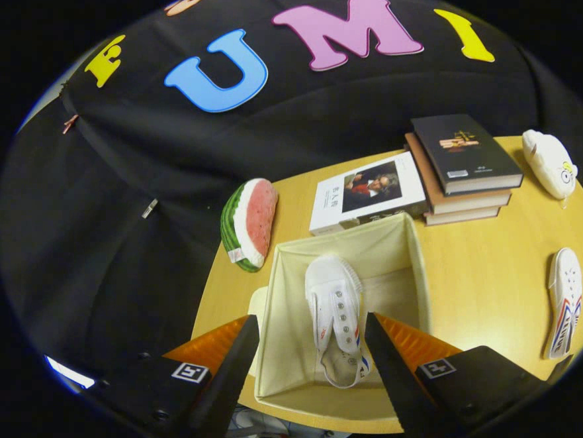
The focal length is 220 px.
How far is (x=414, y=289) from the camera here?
31.7cm

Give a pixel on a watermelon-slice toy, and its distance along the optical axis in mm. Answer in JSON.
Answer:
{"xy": [250, 222], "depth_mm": 558}

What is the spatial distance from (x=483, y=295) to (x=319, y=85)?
73.0cm

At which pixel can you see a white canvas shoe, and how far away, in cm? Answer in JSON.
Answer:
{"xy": [337, 313], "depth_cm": 27.5}

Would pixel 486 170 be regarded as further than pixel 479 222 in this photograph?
No

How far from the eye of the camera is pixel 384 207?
39.5 cm

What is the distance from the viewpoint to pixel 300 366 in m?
0.27

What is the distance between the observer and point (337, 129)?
66.9 cm

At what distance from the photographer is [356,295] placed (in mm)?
285

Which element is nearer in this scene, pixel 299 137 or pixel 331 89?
pixel 331 89

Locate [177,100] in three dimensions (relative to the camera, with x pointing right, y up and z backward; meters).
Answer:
(-0.422, 0.496, -0.590)

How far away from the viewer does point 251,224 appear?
55.8 cm

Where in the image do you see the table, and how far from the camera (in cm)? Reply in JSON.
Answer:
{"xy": [485, 272], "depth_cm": 25.9}

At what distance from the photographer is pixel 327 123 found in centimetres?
65.6

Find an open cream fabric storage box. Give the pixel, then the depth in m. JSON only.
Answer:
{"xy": [421, 279], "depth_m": 0.190}

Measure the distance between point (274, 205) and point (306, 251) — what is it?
374 millimetres

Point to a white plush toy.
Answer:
[549,163]

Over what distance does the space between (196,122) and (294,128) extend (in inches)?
14.32

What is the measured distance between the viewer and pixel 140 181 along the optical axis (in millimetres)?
842

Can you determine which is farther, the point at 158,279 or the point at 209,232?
the point at 209,232

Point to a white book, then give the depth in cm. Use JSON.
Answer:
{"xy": [366, 193], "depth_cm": 45.2}

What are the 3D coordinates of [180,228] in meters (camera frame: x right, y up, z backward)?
(-0.575, -0.044, -1.017)

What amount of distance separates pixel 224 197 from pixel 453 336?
99.5 centimetres
